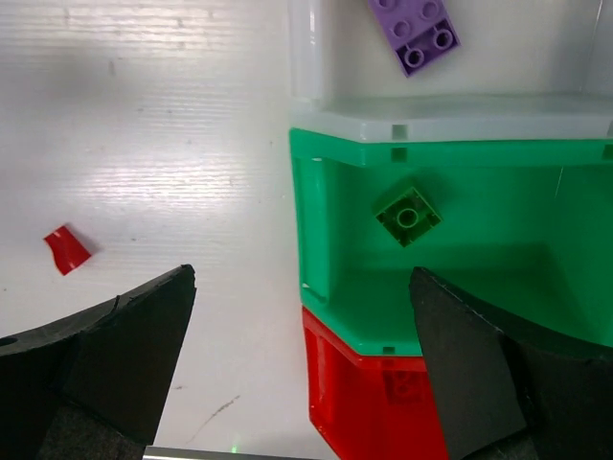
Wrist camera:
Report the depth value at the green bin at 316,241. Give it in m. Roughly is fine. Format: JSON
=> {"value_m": 0.23}
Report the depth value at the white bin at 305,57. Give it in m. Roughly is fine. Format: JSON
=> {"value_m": 0.19}
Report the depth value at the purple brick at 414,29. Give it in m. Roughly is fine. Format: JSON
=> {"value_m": 0.19}
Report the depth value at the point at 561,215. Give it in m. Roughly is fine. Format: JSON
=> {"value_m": 0.24}
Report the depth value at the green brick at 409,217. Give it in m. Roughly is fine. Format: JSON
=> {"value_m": 0.24}
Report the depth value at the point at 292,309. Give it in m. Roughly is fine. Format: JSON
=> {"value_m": 0.30}
